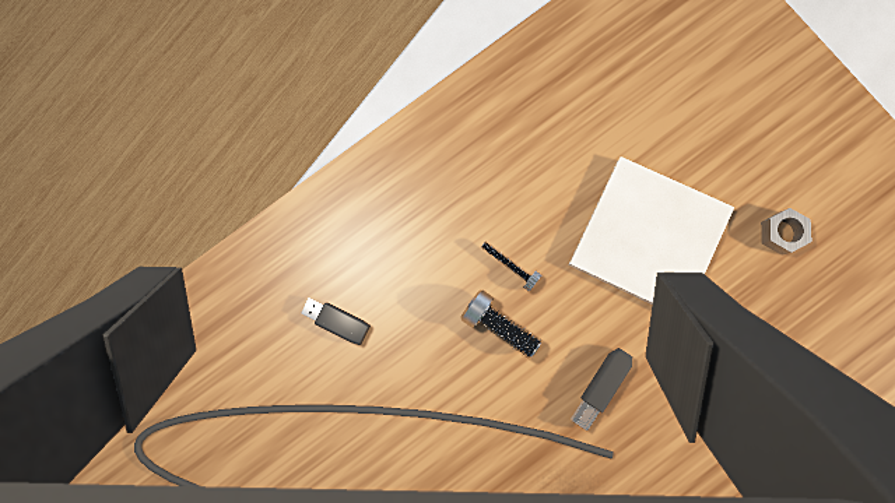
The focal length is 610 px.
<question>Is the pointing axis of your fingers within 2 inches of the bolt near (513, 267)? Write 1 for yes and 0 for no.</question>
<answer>0</answer>
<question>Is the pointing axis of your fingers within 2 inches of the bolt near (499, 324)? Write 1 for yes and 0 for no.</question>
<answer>0</answer>
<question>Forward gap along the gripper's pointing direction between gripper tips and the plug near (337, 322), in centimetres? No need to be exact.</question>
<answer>Still 24 centimetres.</answer>
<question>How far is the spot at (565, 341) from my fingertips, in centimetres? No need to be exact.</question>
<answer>29 centimetres.</answer>
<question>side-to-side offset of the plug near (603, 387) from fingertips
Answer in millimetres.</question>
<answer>About 101 millimetres to the right.</answer>
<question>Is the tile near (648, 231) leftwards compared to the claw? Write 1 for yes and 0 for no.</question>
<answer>0</answer>
